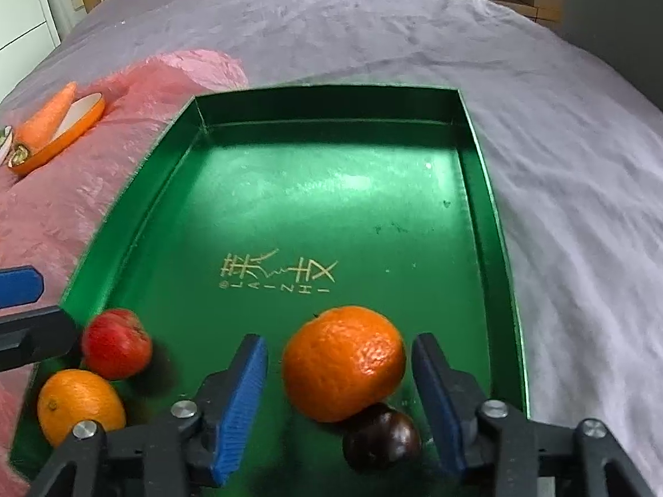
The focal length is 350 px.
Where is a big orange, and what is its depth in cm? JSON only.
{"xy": [344, 360], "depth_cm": 11.1}
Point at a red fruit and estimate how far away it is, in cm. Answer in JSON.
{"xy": [115, 340], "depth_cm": 13.4}
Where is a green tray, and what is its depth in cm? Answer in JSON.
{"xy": [274, 208], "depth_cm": 21.1}
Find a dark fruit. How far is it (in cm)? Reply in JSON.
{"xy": [382, 437], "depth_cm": 10.7}
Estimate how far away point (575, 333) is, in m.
0.136
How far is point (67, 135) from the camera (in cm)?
31.1
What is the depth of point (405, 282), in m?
0.171
